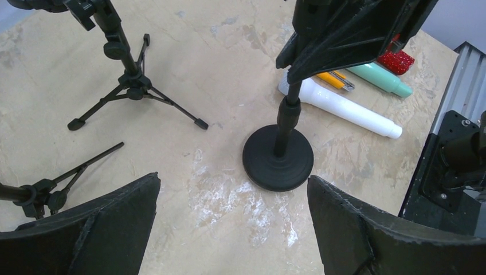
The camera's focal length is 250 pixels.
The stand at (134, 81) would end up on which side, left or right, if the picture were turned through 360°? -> left
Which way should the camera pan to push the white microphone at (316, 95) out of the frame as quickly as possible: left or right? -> left
